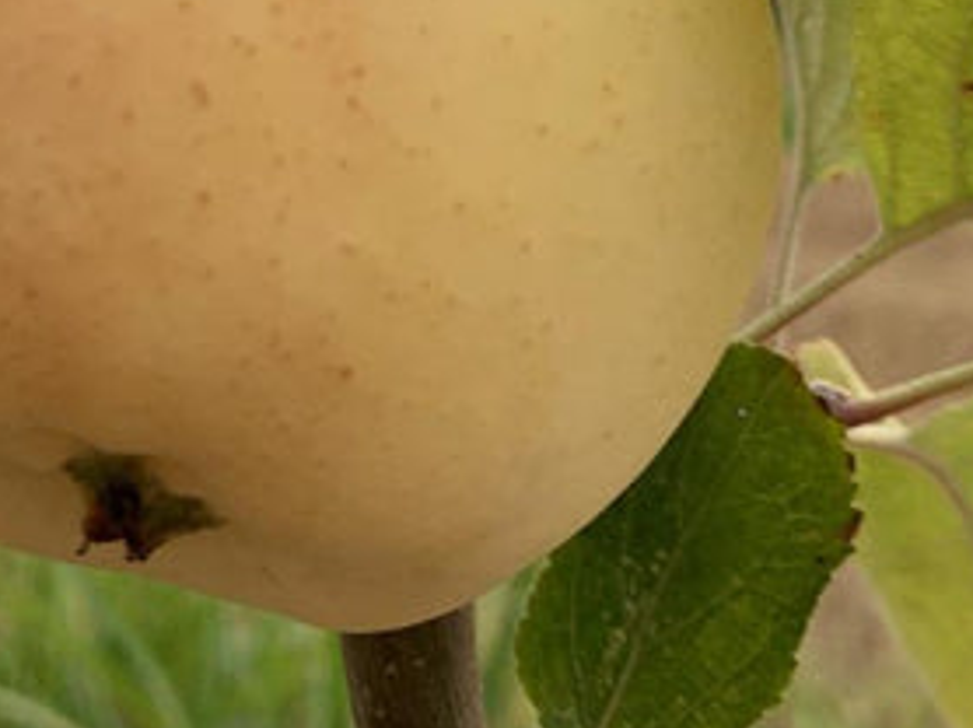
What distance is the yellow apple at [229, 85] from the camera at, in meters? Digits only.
0.231
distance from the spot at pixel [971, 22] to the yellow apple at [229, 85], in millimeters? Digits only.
87
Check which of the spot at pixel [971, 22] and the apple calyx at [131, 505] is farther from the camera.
spot at pixel [971, 22]
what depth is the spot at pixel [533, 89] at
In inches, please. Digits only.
9.3
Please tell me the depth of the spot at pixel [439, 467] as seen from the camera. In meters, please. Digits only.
0.241
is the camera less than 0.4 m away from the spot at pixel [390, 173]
yes
